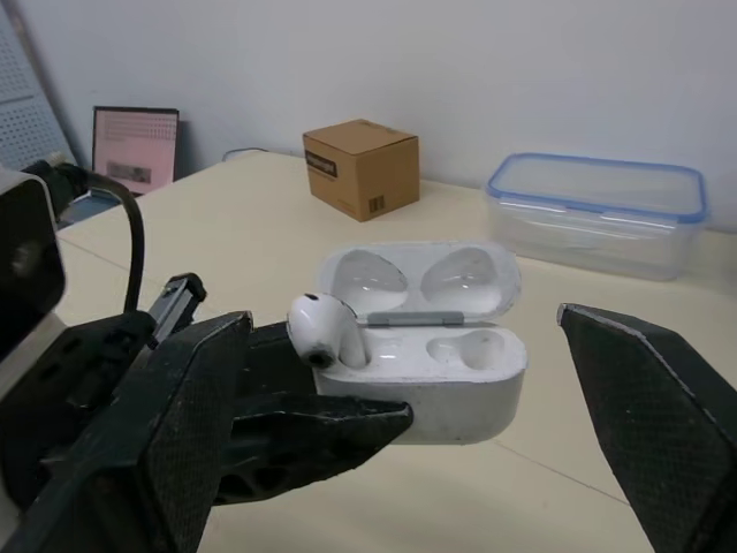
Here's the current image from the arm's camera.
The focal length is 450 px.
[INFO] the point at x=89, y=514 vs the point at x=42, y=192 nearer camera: The point at x=89, y=514.
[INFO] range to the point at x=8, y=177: 12 cm.
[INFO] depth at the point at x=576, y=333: 10 cm.
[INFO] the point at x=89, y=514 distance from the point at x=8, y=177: 11 cm.
